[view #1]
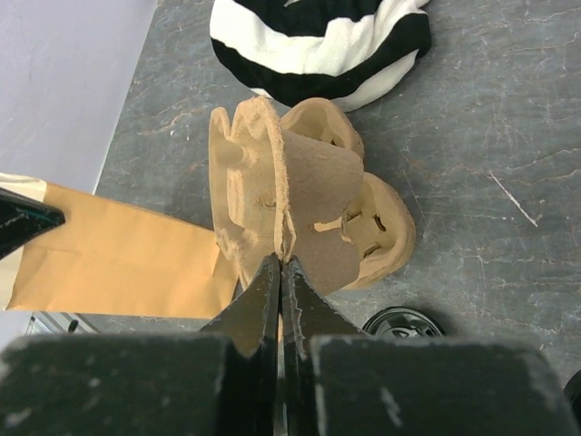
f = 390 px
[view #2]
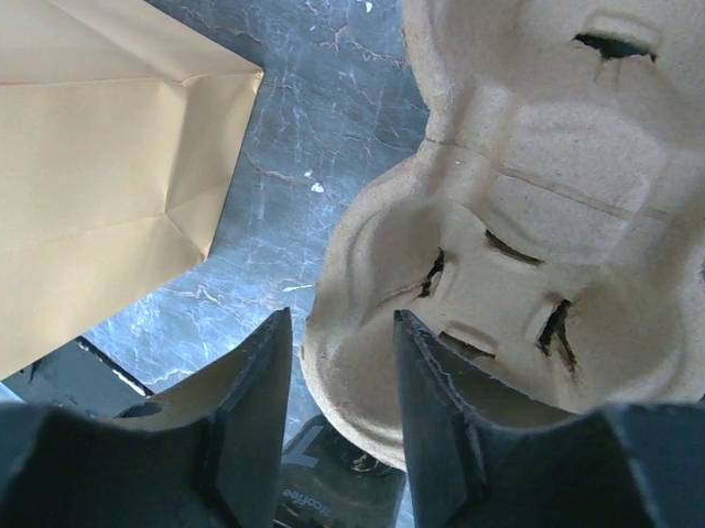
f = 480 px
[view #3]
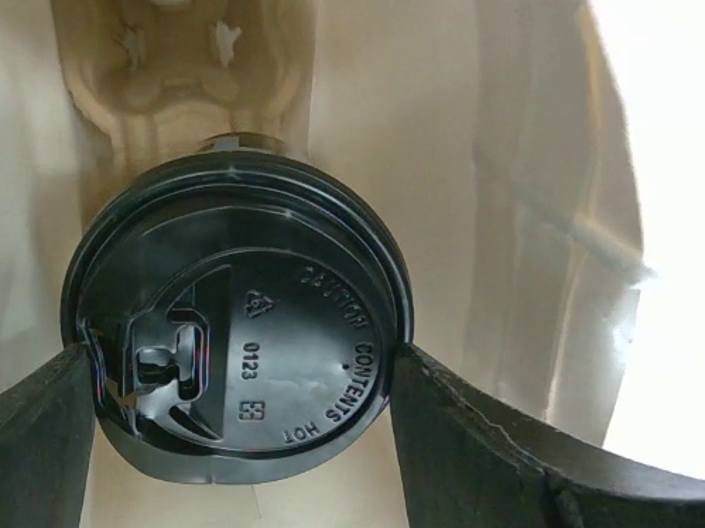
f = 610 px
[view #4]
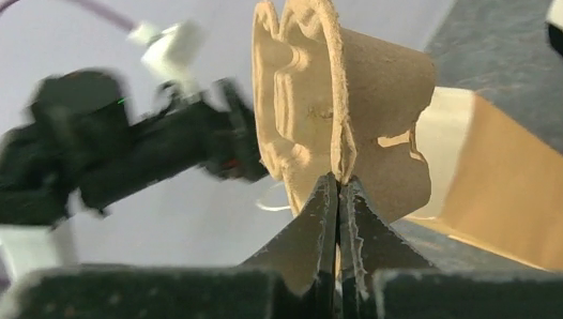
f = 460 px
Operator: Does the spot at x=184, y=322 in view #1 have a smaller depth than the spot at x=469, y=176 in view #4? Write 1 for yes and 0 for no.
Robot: 0
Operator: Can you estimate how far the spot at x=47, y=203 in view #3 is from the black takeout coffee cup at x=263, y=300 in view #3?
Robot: approximately 13.0 centimetres
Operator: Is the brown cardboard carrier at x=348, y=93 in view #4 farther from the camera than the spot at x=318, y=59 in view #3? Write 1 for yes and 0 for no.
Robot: 0
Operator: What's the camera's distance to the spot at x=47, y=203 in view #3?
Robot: approximately 21.7 centimetres
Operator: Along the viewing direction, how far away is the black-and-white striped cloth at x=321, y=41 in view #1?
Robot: approximately 47.2 centimetres
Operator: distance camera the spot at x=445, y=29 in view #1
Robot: approximately 45.0 centimetres
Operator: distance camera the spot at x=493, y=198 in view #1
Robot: approximately 39.0 centimetres
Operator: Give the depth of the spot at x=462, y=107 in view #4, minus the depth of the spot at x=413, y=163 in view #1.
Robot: -7.4 centimetres
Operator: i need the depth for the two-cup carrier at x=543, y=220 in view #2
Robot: approximately 11.5 centimetres
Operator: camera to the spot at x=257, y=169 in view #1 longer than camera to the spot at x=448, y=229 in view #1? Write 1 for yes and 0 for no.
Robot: 0
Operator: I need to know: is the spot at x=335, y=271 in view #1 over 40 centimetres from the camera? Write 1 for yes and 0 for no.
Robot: 0
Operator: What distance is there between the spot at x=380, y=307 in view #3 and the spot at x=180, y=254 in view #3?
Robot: approximately 4.6 centimetres
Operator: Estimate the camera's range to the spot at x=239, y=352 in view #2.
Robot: approximately 10.5 centimetres
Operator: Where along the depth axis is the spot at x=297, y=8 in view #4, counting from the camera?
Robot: approximately 16.1 centimetres
